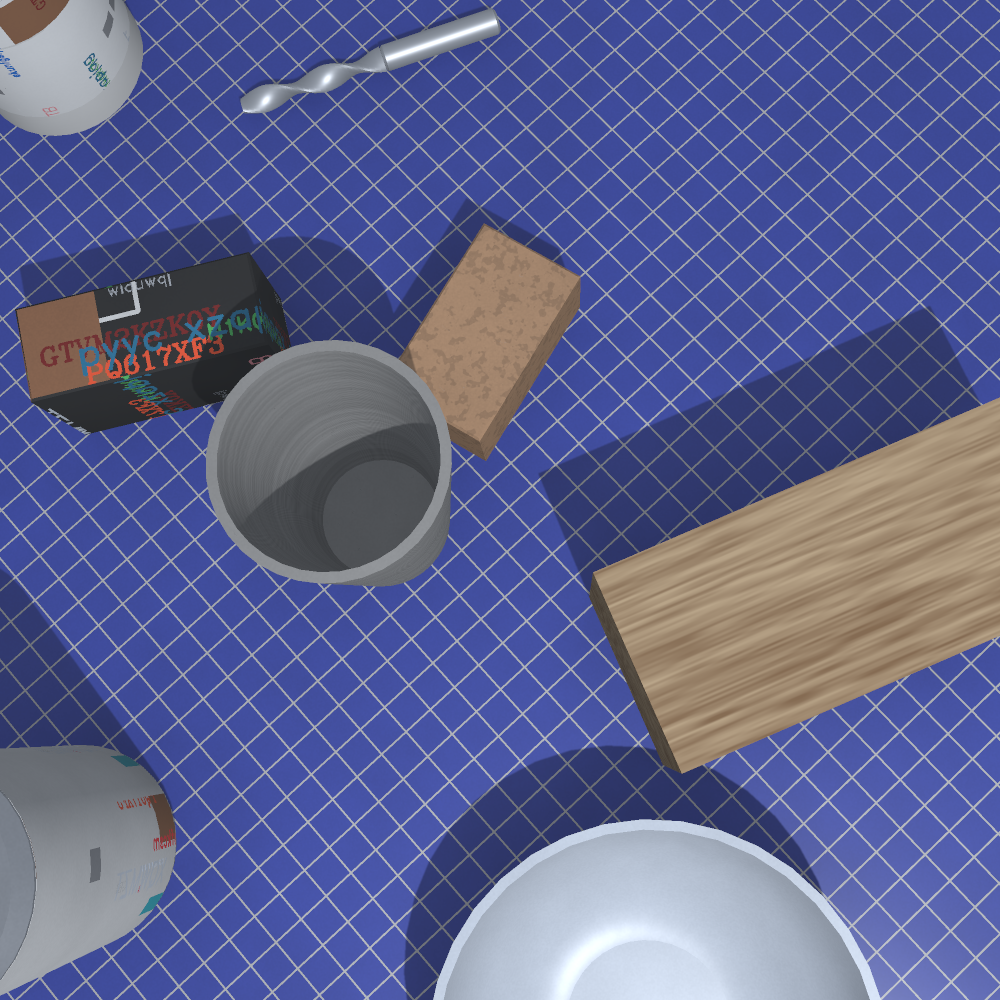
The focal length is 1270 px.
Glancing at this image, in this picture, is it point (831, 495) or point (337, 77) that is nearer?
point (831, 495)

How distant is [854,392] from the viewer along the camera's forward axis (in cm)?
44.0

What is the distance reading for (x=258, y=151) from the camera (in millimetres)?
467

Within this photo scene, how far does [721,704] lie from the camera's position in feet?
1.159

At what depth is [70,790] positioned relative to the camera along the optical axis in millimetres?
354

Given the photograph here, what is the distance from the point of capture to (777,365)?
1.454ft

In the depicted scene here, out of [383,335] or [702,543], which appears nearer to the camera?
[702,543]

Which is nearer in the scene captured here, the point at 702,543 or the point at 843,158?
the point at 702,543

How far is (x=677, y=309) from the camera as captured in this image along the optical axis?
0.449 m

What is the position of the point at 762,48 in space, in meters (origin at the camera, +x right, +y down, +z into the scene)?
(0.096, -0.165, 0.464)

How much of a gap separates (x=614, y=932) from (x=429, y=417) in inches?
7.15

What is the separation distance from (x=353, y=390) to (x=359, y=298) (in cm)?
9.0

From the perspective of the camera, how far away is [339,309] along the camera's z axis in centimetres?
45.5

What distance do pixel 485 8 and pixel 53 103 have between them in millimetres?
160

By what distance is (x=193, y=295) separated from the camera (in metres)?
0.408

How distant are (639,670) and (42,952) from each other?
0.569 ft

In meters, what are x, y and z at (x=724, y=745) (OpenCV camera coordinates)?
(0.062, 0.068, 0.351)
